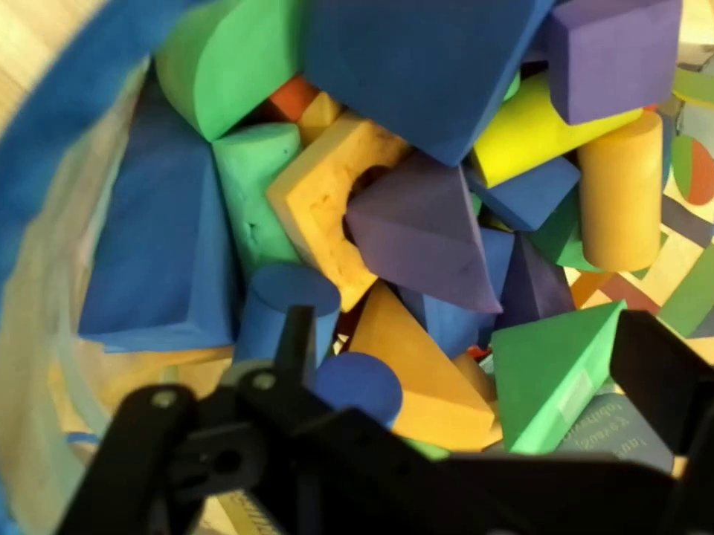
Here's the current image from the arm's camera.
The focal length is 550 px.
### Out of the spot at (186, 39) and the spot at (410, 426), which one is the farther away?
spot at (410, 426)

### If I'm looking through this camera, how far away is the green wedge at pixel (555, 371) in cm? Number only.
27.8

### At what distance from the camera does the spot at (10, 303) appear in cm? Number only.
9.9

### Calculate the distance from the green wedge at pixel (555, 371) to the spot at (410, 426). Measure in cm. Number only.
8.0

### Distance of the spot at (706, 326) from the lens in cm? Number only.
27.4

